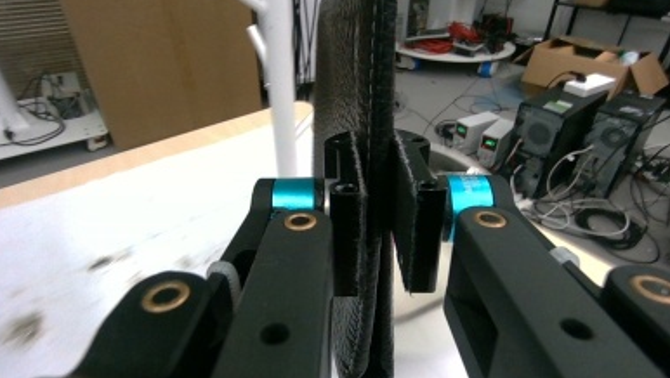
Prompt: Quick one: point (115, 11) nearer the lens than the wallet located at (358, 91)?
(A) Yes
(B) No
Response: (B)

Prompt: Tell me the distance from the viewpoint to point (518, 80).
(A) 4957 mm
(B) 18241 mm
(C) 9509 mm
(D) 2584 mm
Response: (D)

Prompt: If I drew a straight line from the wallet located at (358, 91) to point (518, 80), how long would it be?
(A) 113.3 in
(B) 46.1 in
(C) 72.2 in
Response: (A)

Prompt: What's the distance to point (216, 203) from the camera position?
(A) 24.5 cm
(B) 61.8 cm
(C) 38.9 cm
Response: (C)

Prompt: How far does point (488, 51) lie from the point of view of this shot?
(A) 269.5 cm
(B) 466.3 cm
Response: (A)

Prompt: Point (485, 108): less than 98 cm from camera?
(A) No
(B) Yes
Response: (A)

